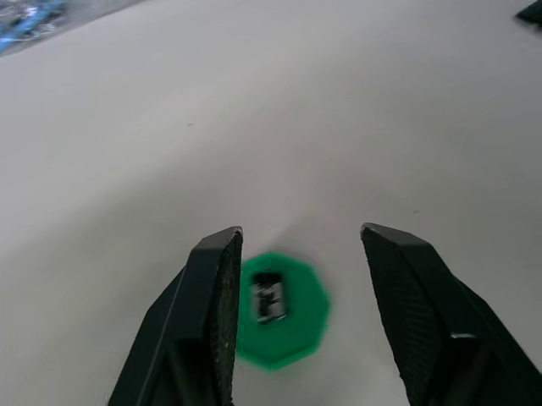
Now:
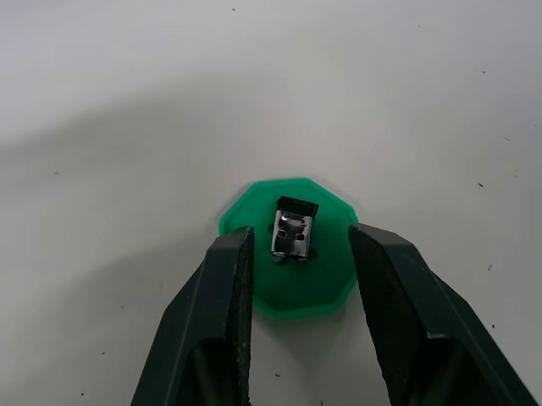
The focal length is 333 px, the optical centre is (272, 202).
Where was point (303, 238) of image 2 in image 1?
[279, 300]
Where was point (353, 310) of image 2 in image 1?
[332, 346]
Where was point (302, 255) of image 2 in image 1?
[280, 314]
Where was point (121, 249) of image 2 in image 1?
hidden
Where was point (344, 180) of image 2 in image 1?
[303, 240]
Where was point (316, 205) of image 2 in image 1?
[282, 270]
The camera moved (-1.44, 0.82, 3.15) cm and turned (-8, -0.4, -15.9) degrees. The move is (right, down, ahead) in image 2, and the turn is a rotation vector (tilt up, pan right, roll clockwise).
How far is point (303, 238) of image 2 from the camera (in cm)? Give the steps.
Match in image 1: (279, 300)
Lens distortion: small
Without the rotation = (279, 300) rotated by (8, 0.4, 15.9) degrees = (261, 250)
Shift in x = 261 − 303 = -42 px
Pixels from centre = 261 − 272 = -11 px
Depth = (focal length × move right − pixels from centre × move ahead) ÷ shift = (333 × (-1.44) − (-11) × 3.15) ÷ (-42) = (-479.52 − (-34.65)) ÷ (-42) = -444.87 ÷ (-42) = 10.6 cm
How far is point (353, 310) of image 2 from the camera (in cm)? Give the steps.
Match in image 1: (332, 346)
Lens distortion: small
Without the rotation = (332, 346) rotated by (8, 0.4, 15.9) degrees = (298, 305)
Shift in x = 298 − 353 = -55 px
Pixels from centre = 298 − 272 = 26 px
Depth = (focal length × move right − pixels from centre × move ahead) ÷ shift = (333 × (-1.44) − 26 × 3.15) ÷ (-55) = (-479.52 − 81.9) ÷ (-55) = -561.42 ÷ (-55) = 10.2 cm
